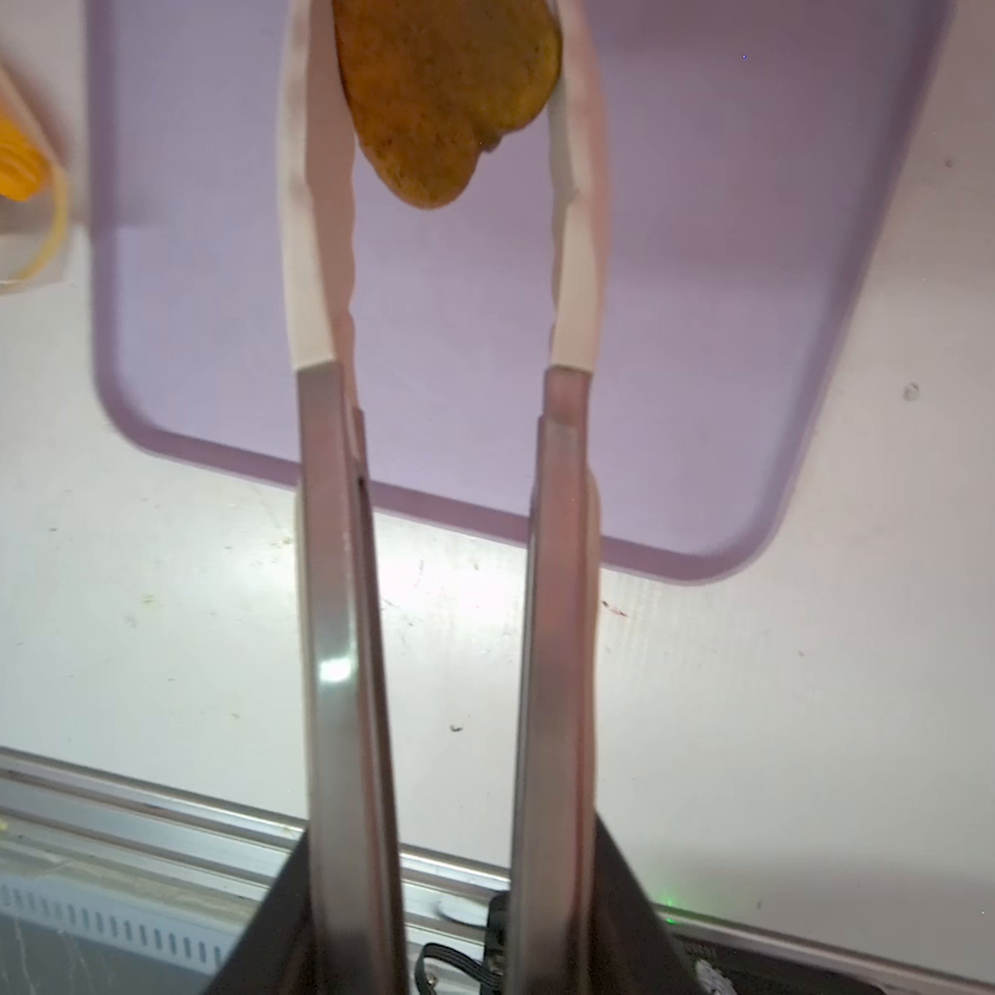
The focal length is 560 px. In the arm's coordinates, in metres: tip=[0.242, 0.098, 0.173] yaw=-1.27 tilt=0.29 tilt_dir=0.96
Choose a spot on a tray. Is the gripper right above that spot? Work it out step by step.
Tray: at (764, 98)
Where the gripper would land: (532, 527)
Error right in the picture ≈ 0.079 m
Error up in the picture ≈ 0.157 m
Picture right, in the arm's axes = (cos(yaw), sin(yaw)) = (cos(-1.27), sin(-1.27)) = (0.296, -0.955)
Picture up, in the arm's axes = (-sin(yaw), cos(yaw)) = (0.955, 0.296)
Move = error right · picture right + error up · picture up = 0.079 · (0.296, -0.955) + 0.157 · (0.955, 0.296) = (0.173, -0.029) m
Target = tip + move = (0.242, 0.098) + (0.173, -0.029) = (0.415, 0.069) m
Distance to move = √(0.173² + (-0.029)²) = 0.175 m
Lined up (within 0.02 m)? 0.175 ≥ 0.02, so no
